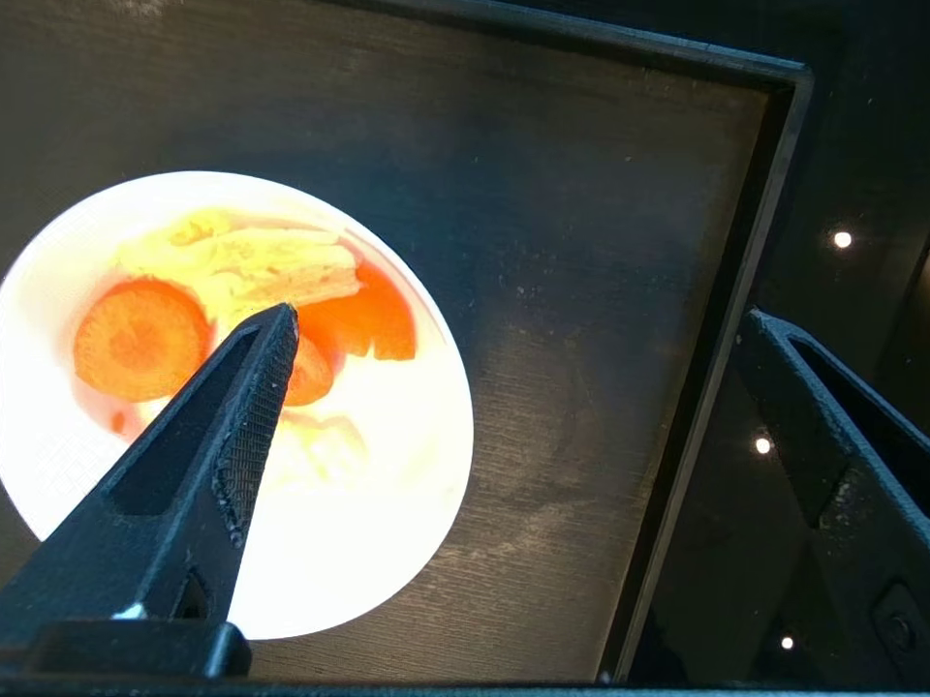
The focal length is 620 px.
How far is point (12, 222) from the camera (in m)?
0.18
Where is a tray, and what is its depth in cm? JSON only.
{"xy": [553, 148], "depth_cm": 16.7}
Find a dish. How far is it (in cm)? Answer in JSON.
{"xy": [192, 248], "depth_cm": 16.2}
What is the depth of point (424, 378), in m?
0.18
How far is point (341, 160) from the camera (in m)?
0.17
